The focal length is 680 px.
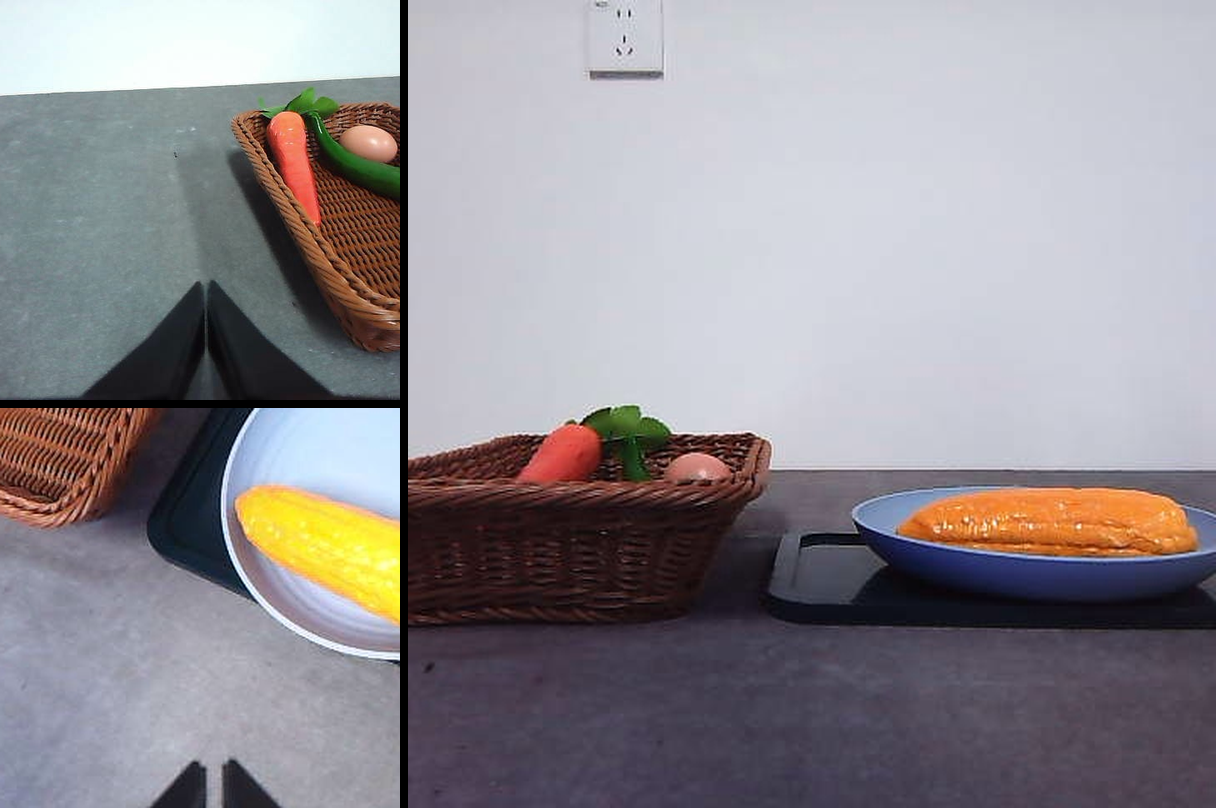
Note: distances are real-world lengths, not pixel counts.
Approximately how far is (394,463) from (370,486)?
0.019 metres

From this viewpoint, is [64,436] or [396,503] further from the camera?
[64,436]

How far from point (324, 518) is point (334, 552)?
0.74 inches

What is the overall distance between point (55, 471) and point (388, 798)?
29.1 centimetres

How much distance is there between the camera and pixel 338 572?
1.100ft

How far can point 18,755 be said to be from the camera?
1.320 ft

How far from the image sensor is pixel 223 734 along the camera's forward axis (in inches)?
14.44

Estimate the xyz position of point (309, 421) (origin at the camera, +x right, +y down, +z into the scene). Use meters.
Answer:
(0.065, -0.111, 0.406)

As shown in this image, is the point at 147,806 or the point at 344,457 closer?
the point at 147,806

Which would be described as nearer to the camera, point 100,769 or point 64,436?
point 100,769

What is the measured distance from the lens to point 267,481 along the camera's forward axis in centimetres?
39.9

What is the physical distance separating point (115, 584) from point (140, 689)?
7.1cm

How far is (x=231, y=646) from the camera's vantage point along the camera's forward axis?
38.4 centimetres

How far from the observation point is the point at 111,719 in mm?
391

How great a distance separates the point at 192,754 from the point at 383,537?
0.151m

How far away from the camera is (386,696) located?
1.136ft

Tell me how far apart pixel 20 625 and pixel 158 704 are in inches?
4.42

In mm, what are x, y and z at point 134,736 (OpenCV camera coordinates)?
(-37, 72, 383)

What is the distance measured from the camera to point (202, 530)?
1.362 ft

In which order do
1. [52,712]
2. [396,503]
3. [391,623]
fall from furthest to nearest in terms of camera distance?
[52,712] → [396,503] → [391,623]

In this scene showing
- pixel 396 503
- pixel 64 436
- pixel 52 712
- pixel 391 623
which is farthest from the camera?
pixel 64 436

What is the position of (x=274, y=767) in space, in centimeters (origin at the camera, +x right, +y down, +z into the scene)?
(3.9, 8.3, 35.1)

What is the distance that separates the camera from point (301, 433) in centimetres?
40.5
